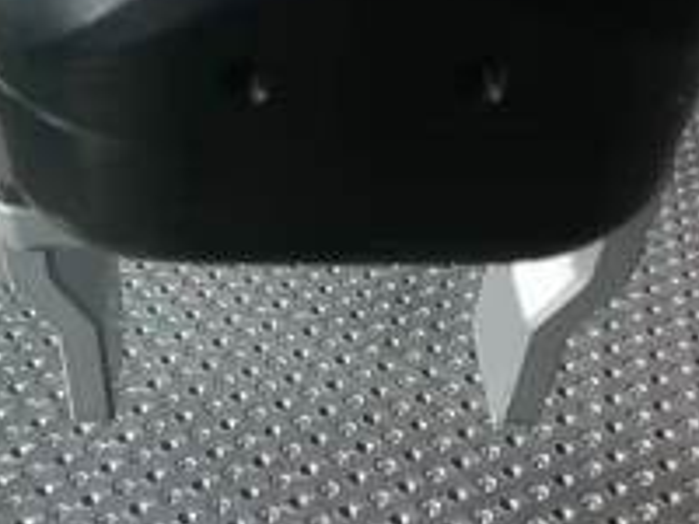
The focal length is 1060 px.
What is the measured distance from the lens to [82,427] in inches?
17.43

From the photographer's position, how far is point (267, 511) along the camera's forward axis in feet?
1.344

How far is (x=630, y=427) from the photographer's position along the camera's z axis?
46.6 cm

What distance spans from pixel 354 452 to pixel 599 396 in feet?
0.387

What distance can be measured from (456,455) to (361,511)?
0.176 feet

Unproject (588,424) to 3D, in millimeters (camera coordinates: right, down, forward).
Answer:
(102, 70, 466)

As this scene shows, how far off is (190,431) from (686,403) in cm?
21.8

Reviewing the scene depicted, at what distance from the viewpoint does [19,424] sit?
0.443 metres

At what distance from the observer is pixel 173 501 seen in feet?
1.359

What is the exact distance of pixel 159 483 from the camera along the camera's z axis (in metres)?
0.417

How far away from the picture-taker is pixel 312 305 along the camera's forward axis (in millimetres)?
536

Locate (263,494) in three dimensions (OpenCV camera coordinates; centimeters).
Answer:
(-3.4, 9.2, 41.6)

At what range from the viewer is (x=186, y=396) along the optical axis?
0.466m

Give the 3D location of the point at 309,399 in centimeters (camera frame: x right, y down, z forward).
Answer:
(-1.8, 6.1, 47.1)

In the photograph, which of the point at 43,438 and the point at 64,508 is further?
the point at 43,438

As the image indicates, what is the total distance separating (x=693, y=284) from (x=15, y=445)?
1.153 ft

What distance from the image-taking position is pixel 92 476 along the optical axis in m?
0.417

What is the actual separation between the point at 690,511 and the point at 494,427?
0.277 feet
